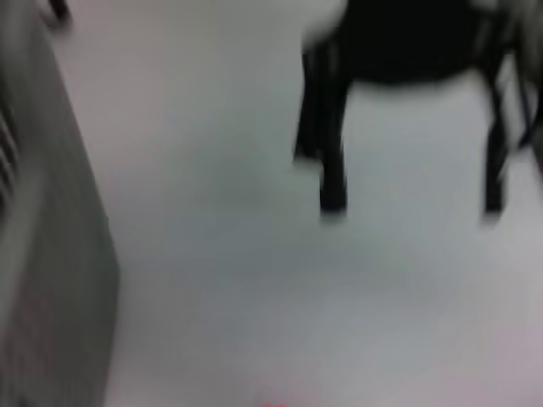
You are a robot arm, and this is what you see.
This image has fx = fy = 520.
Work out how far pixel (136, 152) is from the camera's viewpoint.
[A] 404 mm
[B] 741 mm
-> A
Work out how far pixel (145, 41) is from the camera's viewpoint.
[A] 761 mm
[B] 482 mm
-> B
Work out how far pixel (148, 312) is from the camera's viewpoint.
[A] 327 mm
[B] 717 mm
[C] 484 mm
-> A
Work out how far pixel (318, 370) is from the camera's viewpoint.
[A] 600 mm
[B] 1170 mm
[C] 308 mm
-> C
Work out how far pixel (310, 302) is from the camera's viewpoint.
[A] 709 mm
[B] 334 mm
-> B
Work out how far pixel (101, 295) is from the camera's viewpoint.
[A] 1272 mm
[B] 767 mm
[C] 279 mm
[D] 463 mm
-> C
